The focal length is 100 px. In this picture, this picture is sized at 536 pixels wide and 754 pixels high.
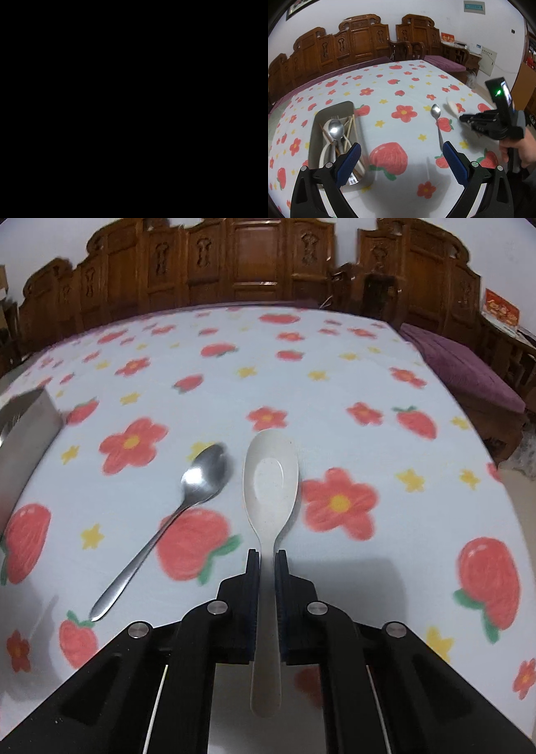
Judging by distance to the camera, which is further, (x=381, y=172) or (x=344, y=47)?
(x=344, y=47)

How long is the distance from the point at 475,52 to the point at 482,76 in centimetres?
41.7

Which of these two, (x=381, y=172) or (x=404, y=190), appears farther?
(x=381, y=172)

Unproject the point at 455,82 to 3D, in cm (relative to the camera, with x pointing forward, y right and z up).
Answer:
(45.2, 26.5, 13.2)

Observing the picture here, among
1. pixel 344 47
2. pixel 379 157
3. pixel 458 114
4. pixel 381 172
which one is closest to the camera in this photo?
pixel 381 172

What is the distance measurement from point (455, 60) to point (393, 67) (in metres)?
1.065

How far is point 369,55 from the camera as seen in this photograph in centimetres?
108.9

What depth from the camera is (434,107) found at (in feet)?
0.934

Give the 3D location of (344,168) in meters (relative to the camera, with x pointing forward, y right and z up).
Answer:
(0.066, -0.049, -0.049)

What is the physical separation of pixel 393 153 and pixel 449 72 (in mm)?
1005

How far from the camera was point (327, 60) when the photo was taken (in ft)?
2.963

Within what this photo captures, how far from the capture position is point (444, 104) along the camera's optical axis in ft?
1.057

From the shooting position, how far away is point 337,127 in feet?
0.649

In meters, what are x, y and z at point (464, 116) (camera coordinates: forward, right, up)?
(0.236, 0.163, -0.019)

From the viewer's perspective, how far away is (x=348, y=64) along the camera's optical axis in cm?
103.1

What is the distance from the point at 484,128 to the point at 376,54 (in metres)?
1.286

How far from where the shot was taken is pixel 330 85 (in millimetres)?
451

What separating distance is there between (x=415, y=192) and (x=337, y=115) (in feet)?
0.897

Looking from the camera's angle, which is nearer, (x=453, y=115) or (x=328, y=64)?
(x=453, y=115)

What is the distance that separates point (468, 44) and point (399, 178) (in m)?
2.097

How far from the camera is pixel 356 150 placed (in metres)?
0.096

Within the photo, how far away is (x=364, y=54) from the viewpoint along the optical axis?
106.2cm

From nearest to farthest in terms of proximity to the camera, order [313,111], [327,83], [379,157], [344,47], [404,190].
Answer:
[404,190] → [379,157] → [313,111] → [327,83] → [344,47]
